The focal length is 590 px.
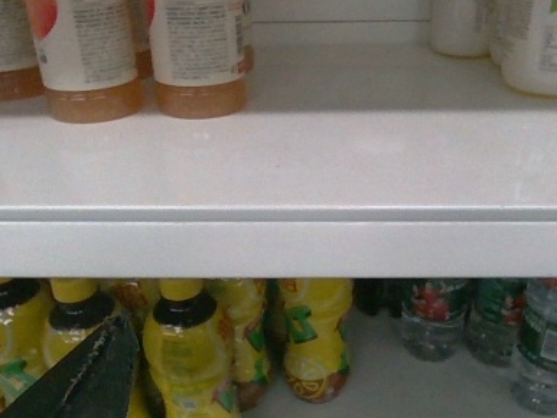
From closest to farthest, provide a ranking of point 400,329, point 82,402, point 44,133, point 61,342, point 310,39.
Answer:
point 82,402 → point 44,133 → point 61,342 → point 310,39 → point 400,329

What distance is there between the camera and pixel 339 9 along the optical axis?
0.552m

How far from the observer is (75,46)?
36.8cm

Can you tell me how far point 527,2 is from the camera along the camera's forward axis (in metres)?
0.389

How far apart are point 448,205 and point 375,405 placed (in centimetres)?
33.6

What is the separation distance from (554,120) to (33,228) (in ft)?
1.058

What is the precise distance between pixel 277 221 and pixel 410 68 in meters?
0.268

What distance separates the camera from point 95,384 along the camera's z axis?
0.084 m

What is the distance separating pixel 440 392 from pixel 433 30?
1.148 ft

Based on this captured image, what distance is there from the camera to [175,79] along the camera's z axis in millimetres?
384

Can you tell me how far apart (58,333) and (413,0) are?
1.381 feet

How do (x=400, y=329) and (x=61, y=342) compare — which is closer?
(x=61, y=342)

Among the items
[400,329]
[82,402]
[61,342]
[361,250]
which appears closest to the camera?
[82,402]

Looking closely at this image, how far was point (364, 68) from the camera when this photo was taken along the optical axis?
49.6 centimetres

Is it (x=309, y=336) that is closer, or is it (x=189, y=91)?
(x=189, y=91)

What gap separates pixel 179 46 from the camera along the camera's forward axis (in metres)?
0.372

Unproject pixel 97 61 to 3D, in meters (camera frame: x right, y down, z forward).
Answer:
(-0.114, -0.094, 0.376)

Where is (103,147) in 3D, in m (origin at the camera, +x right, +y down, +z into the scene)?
(-0.105, -0.037, 0.357)

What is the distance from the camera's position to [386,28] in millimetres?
555

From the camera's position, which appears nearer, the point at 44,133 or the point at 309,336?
the point at 44,133

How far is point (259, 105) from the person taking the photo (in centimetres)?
41.9

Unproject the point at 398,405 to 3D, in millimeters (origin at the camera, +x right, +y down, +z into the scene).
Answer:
(117, 192, 555)

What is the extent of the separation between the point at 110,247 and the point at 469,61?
0.364m
